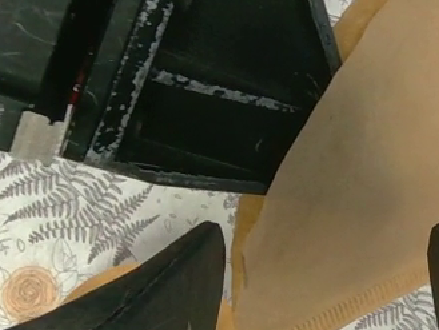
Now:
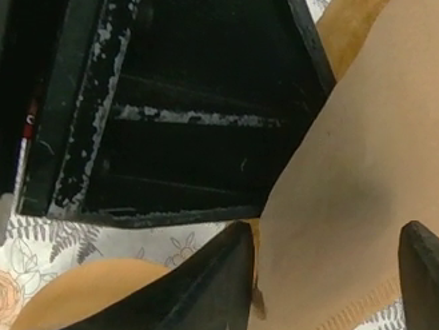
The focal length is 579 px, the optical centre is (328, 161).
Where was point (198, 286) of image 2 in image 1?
on the gripper
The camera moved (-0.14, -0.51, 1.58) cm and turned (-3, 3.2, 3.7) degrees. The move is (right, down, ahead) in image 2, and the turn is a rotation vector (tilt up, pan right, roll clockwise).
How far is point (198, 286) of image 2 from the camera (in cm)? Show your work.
Match in image 1: it moves with the camera, so can't triangulate
Estimated depth: about 9.7 cm
